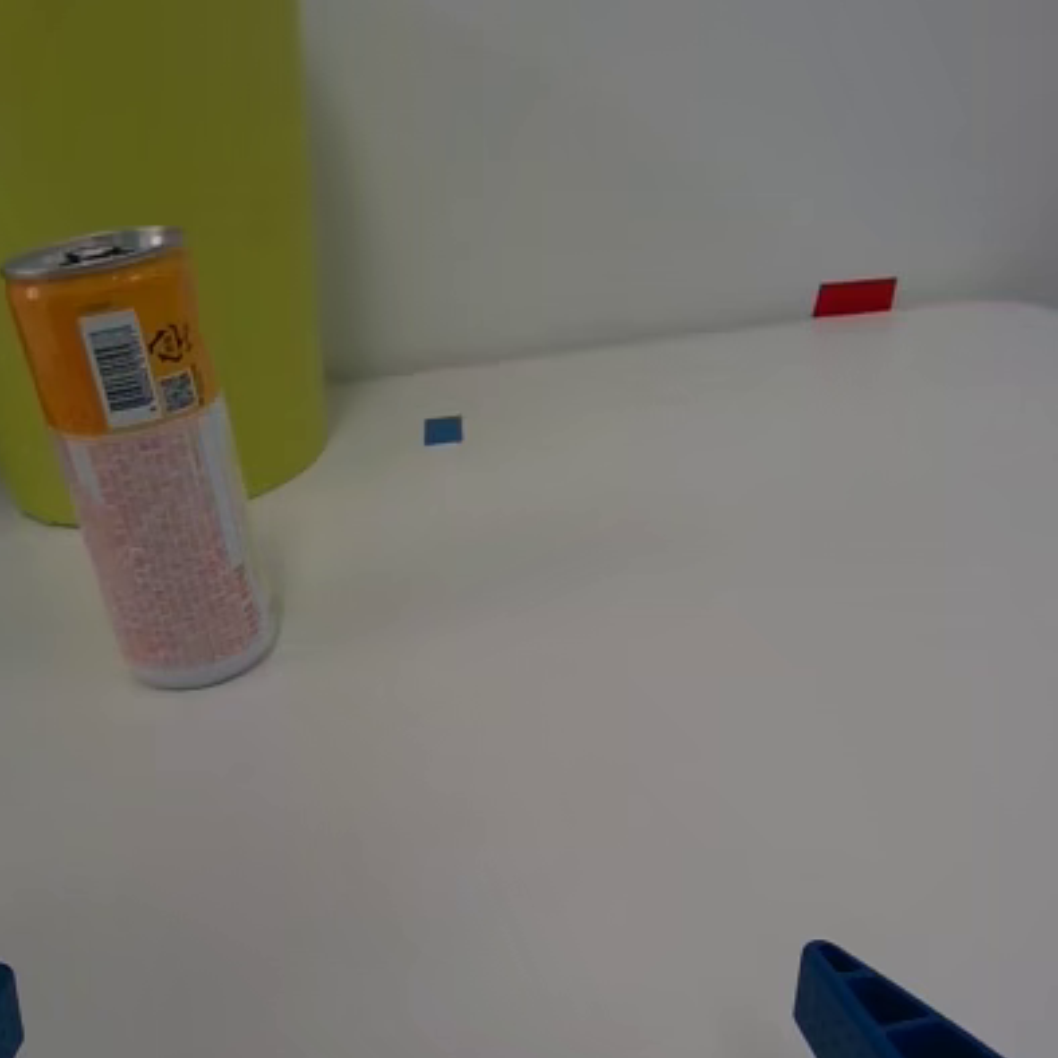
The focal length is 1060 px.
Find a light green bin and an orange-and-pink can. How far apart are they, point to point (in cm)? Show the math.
Light green bin: at (92, 111), depth ~ 36.8 cm
Orange-and-pink can: at (140, 457), depth ~ 29.7 cm
Difference in the image plane ~ 14.3 cm
Depth difference = 36.8 - 29.7 = 7.1 cm
Total distance = sqrt(difference in the image plane**2 + depth difference**2) = sqrt(14.3**2 + 7.1**2) = 16.0 cm
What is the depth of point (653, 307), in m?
0.596
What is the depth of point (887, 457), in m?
0.426
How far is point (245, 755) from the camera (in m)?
0.309
